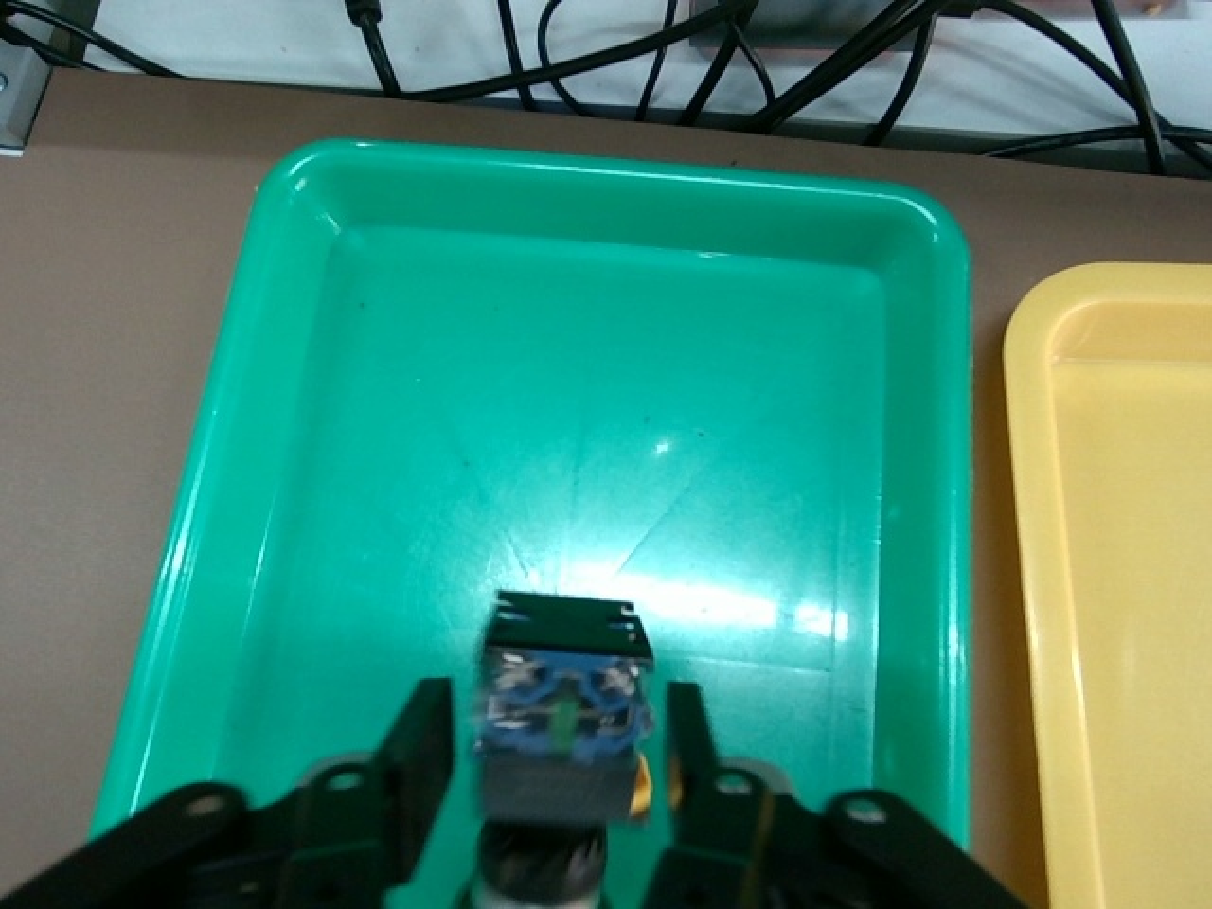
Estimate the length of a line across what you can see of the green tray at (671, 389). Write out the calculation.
Real size ≈ 25.0 cm
Edges: (182, 484), (968, 496)
Size in pixels = √((968 - 182)² + (496 - 484)²) = 786 px
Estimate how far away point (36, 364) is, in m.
0.276
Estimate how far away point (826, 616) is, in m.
0.244
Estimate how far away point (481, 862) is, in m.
0.151
